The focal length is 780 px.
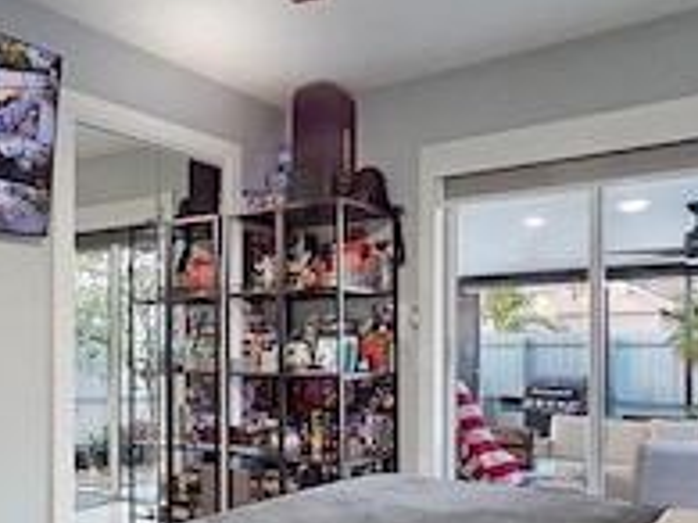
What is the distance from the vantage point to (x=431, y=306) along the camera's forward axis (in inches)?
147

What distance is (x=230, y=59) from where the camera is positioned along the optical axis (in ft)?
12.2

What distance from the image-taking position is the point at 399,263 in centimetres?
388

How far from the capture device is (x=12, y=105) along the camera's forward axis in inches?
114

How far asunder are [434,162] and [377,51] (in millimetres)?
582

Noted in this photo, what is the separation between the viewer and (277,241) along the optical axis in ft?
12.9

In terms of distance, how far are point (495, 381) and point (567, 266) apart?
756 millimetres

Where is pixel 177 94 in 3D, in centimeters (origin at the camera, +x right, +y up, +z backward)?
(-81, 75, -374)

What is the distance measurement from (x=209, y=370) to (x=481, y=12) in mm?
2137

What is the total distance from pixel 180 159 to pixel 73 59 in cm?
100

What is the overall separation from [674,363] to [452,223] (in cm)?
126

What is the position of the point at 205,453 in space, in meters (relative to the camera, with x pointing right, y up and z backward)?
(-0.75, -1.02, -3.95)

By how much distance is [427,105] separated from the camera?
12.8ft

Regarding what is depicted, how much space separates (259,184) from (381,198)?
705 mm

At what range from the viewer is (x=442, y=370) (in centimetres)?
374

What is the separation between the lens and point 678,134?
3.20 meters

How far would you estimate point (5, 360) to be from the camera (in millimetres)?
2879

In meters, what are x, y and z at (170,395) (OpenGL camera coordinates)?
(-0.97, -0.75, -4.13)
